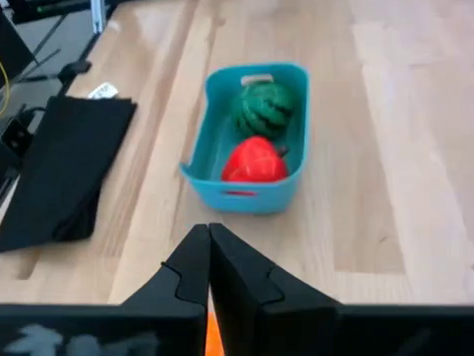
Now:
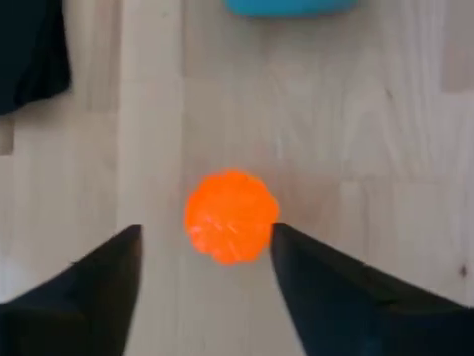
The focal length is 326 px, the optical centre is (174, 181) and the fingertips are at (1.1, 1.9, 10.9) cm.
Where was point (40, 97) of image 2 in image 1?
[66, 240]
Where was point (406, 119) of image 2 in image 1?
[315, 286]
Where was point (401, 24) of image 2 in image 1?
[308, 228]
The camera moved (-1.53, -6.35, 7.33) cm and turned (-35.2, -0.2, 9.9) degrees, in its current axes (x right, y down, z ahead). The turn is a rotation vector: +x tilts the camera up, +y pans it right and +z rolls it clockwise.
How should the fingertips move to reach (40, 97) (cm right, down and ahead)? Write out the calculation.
Same point in image 1: (66, 240)
Lens distortion: small
With the camera's turn undone = (66, 240) rotated by (35.2, 0.2, -9.9) degrees = (54, 51)
Parallax in y = 51 - 97 = -46 px
Pixels from centre = 51 - 181 = -130 px
Depth = (focal length * move down - pixels from centre * move ahead) / parallax = (326 * (-6.35) - (-130) * 7.33) / (-46) = (-2070.1 - (-952.9)) / (-46) = -1117.2 / (-46) = 24.3 cm
Right of the camera = (x - centre x) * depth / focal length = (40 - 174) * 24.3 / 326 = -10.0 cm
Down from the camera = (y - centre y) * depth / focal length = (97 - 181) * 24.3 / 326 = -6.3 cm
From the fingertips = (right, down, depth) - fingertips = (-10.0, -6.3, 24.3) - (1.1, 1.9, 10.9) = (-11.1, -8.2, 13.4) cm
Between the fingers? no
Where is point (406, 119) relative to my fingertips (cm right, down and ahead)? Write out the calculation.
Same point in image 1: (315, 286)
Lens distortion: small
With the camera's turn undone = (315, 286) rotated by (35.2, 0.2, -9.9) degrees = (317, 53)
Parallax in x = 317 - 406 = -89 px
Pixels from centre = 317 - 174 = 143 px
Depth = (focal length * move right - pixels from centre * move ahead) / parallax = (326 * (-1.53) - 143 * 7.33) / (-89) = (-498.78 - 1048.19) / (-89) = -1546.97 / (-89) = 17.4 cm
Right of the camera = (x - centre x) * depth / focal length = (406 - 174) * 17.4 / 326 = 12.4 cm
Down from the camera = (y - centre y) * depth / focal length = (119 - 181) * 17.4 / 326 = -3.3 cm
From the fingertips = (right, down, depth) - fingertips = (12.4, -3.3, 17.4) - (1.1, 1.9, 10.9) = (11.3, -5.2, 6.5) cm
Between the fingers? no
